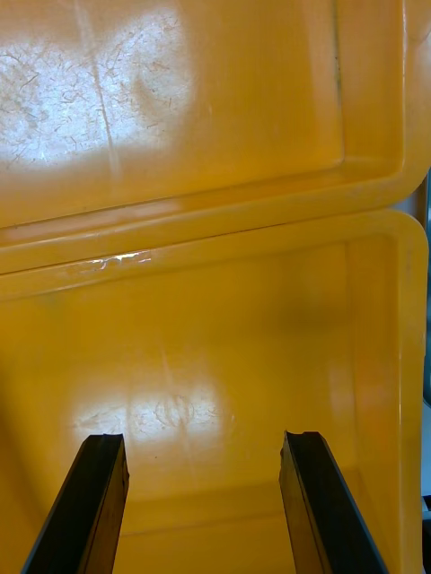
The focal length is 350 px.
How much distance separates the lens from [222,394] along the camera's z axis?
29.2 centimetres

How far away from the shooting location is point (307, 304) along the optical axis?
0.27 meters

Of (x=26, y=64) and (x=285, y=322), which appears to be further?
(x=285, y=322)

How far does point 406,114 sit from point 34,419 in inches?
13.39

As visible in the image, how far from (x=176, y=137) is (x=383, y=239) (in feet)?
0.47

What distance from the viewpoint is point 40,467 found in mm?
314

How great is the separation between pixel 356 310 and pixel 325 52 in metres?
0.18

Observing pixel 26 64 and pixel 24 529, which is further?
pixel 24 529

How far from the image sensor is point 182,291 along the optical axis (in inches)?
10.40

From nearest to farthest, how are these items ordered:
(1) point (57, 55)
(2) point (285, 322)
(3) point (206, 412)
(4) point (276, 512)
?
(1) point (57, 55) < (2) point (285, 322) < (3) point (206, 412) < (4) point (276, 512)

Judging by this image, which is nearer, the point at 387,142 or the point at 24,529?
the point at 387,142

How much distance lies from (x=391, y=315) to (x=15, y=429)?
309mm

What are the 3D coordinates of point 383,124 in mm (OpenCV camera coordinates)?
(93, -81, 184)

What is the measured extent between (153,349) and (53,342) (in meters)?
0.08

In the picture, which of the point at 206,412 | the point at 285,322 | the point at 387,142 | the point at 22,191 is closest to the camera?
the point at 387,142

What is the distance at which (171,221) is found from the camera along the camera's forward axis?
0.604ft

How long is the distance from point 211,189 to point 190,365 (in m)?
0.14

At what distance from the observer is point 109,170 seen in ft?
0.78

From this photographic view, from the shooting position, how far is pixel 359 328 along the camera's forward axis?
0.859ft

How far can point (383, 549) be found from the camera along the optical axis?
0.29 metres

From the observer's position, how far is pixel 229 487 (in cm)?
32.3

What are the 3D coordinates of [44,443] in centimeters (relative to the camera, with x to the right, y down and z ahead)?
(-14.2, 14.5, 30.6)

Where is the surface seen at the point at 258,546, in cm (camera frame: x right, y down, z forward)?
(4.7, 24.4, 31.7)
